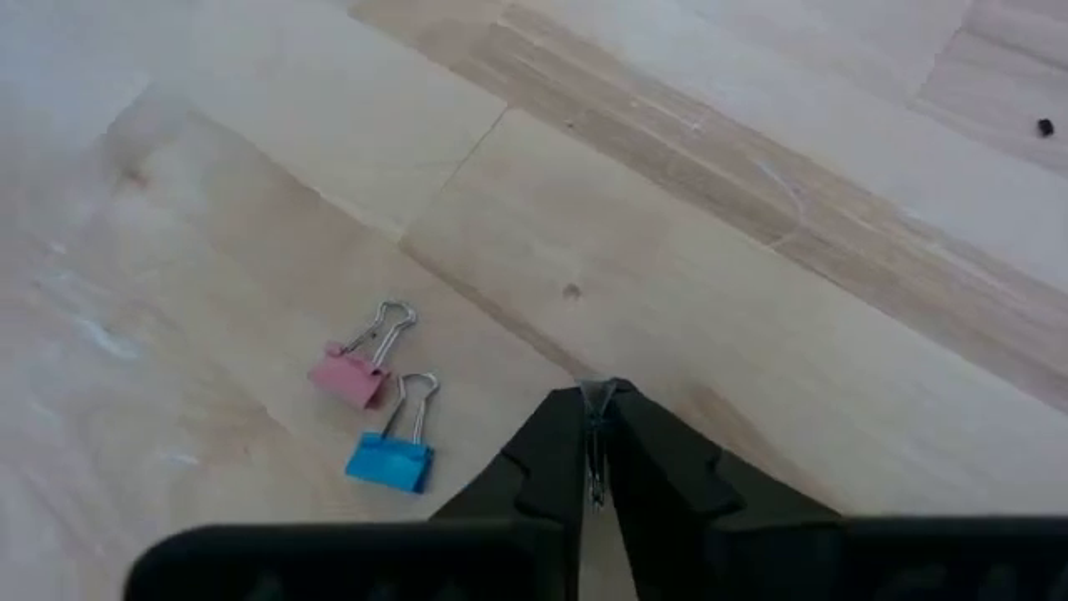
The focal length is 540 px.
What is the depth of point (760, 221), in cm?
11.4
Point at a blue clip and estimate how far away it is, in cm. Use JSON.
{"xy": [391, 461], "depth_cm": 10.7}
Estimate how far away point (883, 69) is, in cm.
12.0
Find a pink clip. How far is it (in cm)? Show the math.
Pixel: (351, 374)
Endpoints: (335, 394), (397, 301)
Size in pixels = sqrt((397 - 335)**2 + (394 - 301)**2) = 112 px
Real size ~ 2.4 cm
Depth = focal length * real size / size in pixels = 540 * 2.4 / 112 = 11.6 cm
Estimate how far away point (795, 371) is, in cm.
10.5
